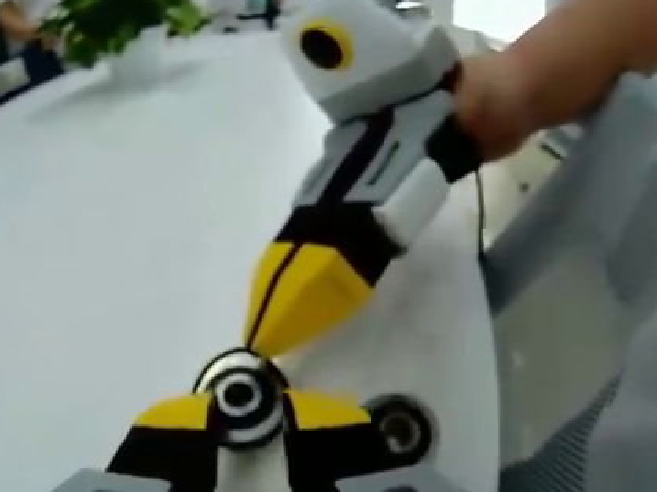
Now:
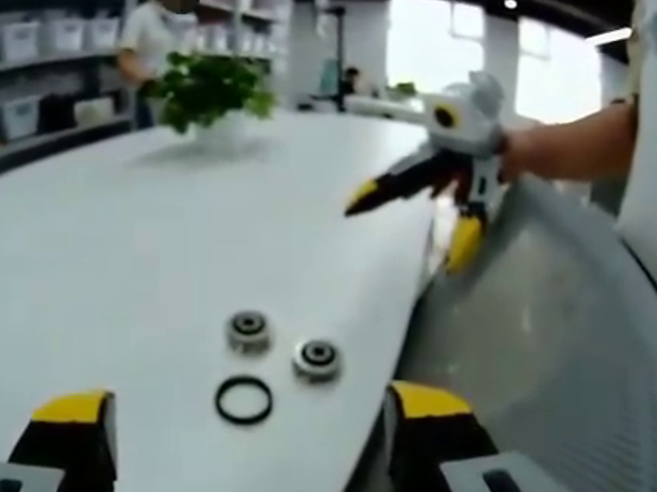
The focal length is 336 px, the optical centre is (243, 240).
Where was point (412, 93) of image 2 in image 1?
hidden
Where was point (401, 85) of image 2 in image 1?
hidden
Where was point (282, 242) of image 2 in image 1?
[248, 188]
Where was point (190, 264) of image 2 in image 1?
[106, 255]
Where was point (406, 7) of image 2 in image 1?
out of view
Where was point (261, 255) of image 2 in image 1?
[221, 216]
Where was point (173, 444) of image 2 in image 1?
out of view
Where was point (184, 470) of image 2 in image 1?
out of view
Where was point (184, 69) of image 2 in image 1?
out of view
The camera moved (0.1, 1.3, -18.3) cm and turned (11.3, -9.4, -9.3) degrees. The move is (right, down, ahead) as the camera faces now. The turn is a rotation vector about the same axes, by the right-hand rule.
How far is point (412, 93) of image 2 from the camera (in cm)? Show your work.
Same point in image 1: hidden, so can't triangulate
Depth by eye ≈ 346.1 cm
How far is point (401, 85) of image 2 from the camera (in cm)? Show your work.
Same point in image 1: hidden, so can't triangulate
Depth by eye ≈ 344.0 cm
